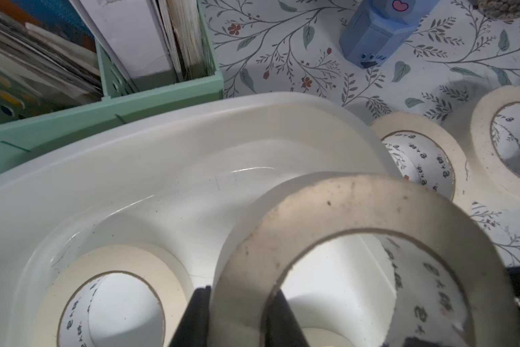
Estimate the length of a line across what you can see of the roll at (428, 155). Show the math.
Actual size ~ 10.2 cm
Edge pixels: (371, 123), (470, 178)
Apparent size = sqrt((470 - 371)**2 + (178 - 123)**2) = 113 px
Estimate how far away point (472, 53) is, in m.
0.283
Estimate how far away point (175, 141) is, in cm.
17.0
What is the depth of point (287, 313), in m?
0.075
